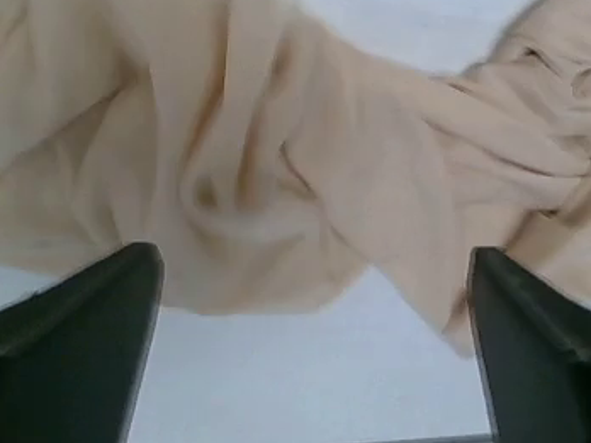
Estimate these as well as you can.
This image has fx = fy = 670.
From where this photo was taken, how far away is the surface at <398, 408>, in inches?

16.6 in.

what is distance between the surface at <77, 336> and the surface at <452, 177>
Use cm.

26.2 cm.

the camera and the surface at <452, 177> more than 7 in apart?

Yep.

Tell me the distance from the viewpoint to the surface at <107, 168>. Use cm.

29.7 cm.

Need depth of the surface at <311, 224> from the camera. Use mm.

336 mm.

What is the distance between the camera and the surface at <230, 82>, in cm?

28.9 cm.

